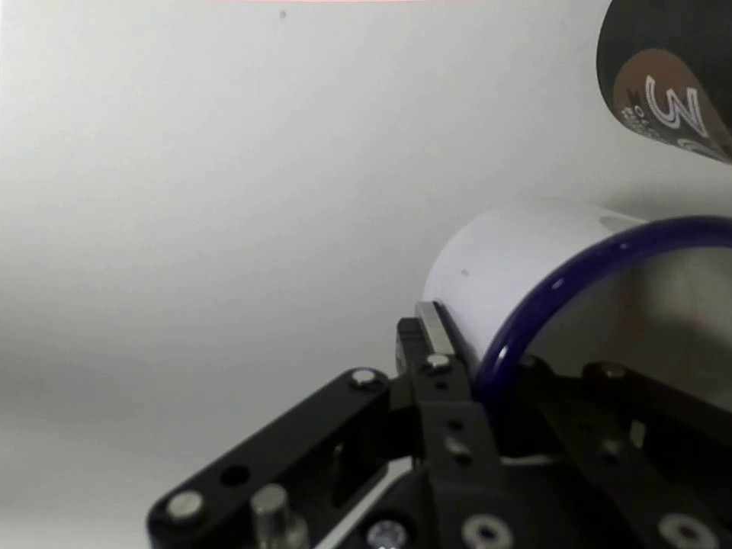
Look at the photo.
Prompt: please estimate depth for the dark printed cup at pixel (683, 83)
Response: 0.19 m

Prompt: Are the camera and the surface at (155, 248) less than 0.1 m apart?
Response: no

Prompt: I need to know: is the surface at (680, 81) nearer the camera than the white mug at pixel (496, 255) is?
Response: no

Prompt: The surface at (107, 177) or the surface at (28, 509): which one is nearer the camera?
Response: the surface at (107, 177)

Prompt: From where this photo was taken, how far away is the surface at (452, 440)?
Response: 0.09 m

Prompt: Tell me the distance from the camera to the surface at (90, 309).
Response: 0.26 m

Prompt: Tell me how far it is between the white mug at pixel (496, 255) and the dark printed cup at pixel (683, 83).
Response: 0.10 m

Prompt: Distance between the surface at (680, 81) and the surface at (452, 440) please
Response: 0.17 m

